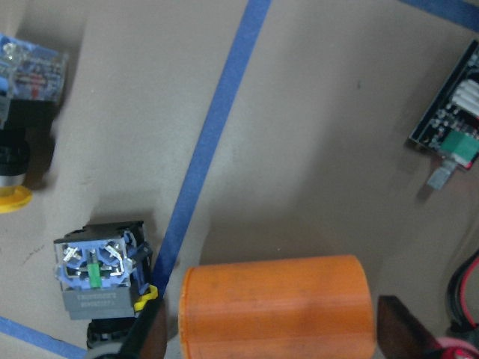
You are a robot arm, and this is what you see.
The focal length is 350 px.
My fingers vs the orange cylinder: how far apart, left to right in centimeters? right by 0.7 centimetres
If I'm looking through this camera, how far away is the orange cylinder in centimeters? 14.4 centimetres
